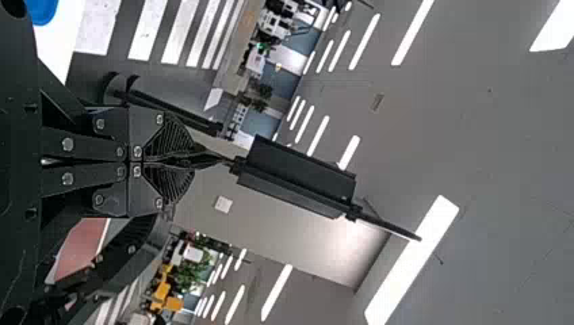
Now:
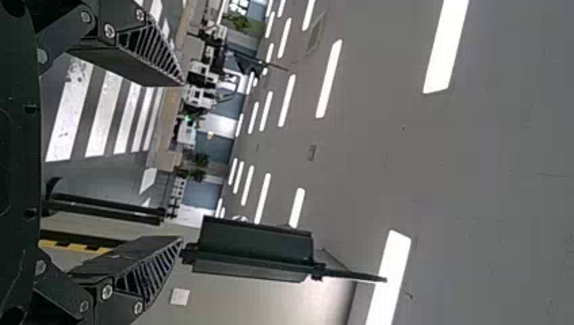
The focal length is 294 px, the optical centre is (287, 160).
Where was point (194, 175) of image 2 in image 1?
[256, 105]
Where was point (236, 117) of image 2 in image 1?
[307, 53]
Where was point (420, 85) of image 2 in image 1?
[529, 41]
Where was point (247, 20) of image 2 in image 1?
out of view
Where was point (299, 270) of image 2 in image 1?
[336, 206]
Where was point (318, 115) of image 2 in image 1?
[395, 63]
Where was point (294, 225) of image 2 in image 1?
[341, 168]
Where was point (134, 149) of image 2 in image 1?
[205, 66]
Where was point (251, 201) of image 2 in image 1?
[304, 140]
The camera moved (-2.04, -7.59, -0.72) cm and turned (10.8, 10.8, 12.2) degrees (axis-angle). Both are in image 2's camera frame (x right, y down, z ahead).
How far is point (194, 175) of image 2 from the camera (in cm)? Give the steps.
Same point in image 1: (256, 105)
Lens distortion: small
Without the rotation = (256, 105) rotated by (-10.8, -10.8, -12.2) degrees = (194, 174)
Shift in y = 174 - 175 = -1 px, too small to triangulate
Estimated depth ~ 1058.0 cm
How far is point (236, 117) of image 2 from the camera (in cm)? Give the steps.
Same point in image 1: (307, 53)
Lens distortion: small
Without the rotation = (307, 53) rotated by (-10.8, -10.8, -12.2) degrees = (235, 115)
Shift in y = 115 - 117 = -2 px, too small to triangulate
Estimated depth ~ 1099.7 cm
